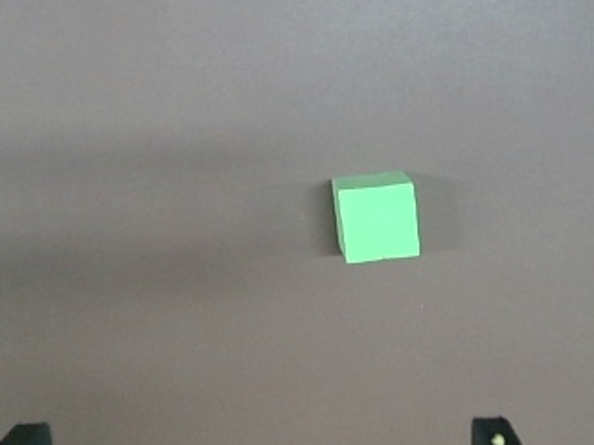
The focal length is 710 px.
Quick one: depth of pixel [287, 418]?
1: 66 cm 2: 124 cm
1

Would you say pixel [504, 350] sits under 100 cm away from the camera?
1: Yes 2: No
1

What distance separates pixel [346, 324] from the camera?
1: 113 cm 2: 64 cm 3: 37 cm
2

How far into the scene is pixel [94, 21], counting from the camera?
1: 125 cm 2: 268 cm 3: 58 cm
3

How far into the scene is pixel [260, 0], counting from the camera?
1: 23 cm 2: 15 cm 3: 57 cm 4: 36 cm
3

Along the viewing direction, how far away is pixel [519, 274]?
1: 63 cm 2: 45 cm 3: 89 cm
1

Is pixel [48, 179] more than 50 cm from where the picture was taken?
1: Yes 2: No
1

